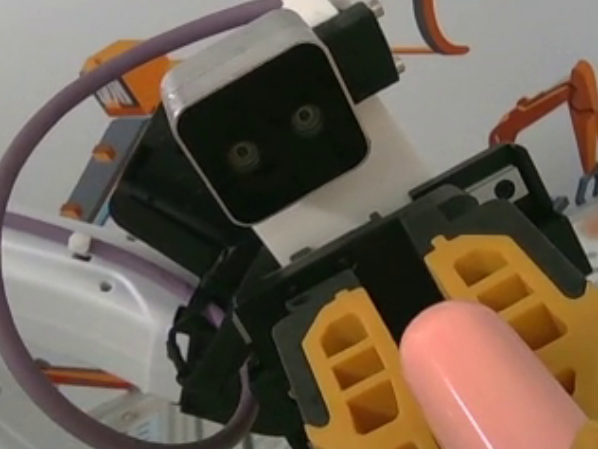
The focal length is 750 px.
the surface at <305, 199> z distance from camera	0.211 m.
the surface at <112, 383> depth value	0.838 m.
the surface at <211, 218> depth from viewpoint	0.255 m.
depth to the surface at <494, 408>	0.118 m.
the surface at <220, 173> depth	0.186 m.
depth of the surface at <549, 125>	0.769 m.
